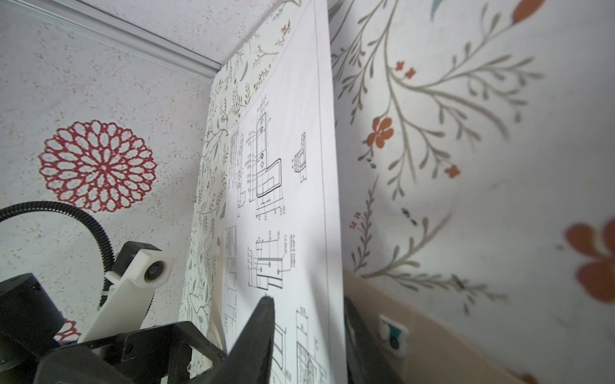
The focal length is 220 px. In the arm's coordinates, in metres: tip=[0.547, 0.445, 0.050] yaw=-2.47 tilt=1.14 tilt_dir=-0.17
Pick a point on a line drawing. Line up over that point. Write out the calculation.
Line drawing: at (299, 157)
Going straight down, the gripper lands at: (317, 306)
Offset right in the picture: about -0.011 m
Offset up in the picture: about 0.073 m
Picture right, in the arm's axes = (cos(yaw), sin(yaw)) = (cos(-2.47), sin(-2.47)) = (-0.783, -0.622)
Picture up, in the arm's axes = (-sin(yaw), cos(yaw)) = (0.622, -0.783)
Move = offset right * picture right + offset up * picture up = -0.011 * (-0.783, -0.622) + 0.073 * (0.622, -0.783) = (0.054, -0.050) m
Target = tip + move = (0.547, 0.445) + (0.054, -0.050) = (0.601, 0.395) m
Distance to move = sqrt(0.054^2 + (-0.050)^2) = 0.074 m
Lined up to begin with (within 0.02 m)? 0.074 >= 0.02, so no
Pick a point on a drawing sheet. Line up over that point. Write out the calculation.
Drawing sheet: at (282, 248)
Going straight down, the gripper lands at: (317, 306)
Offset right in the picture: about -0.036 m
Offset up in the picture: about 0.025 m
Picture right, in the arm's axes = (cos(yaw), sin(yaw)) = (cos(-2.47), sin(-2.47)) = (-0.783, -0.622)
Picture up, in the arm's axes = (-sin(yaw), cos(yaw)) = (0.622, -0.783)
Move = offset right * picture right + offset up * picture up = -0.036 * (-0.783, -0.622) + 0.025 * (0.622, -0.783) = (0.044, 0.003) m
Target = tip + move = (0.547, 0.445) + (0.044, 0.003) = (0.591, 0.448) m
Distance to move = sqrt(0.044^2 + 0.003^2) = 0.044 m
Lined up to begin with (within 0.02 m)? 0.044 >= 0.02, so no
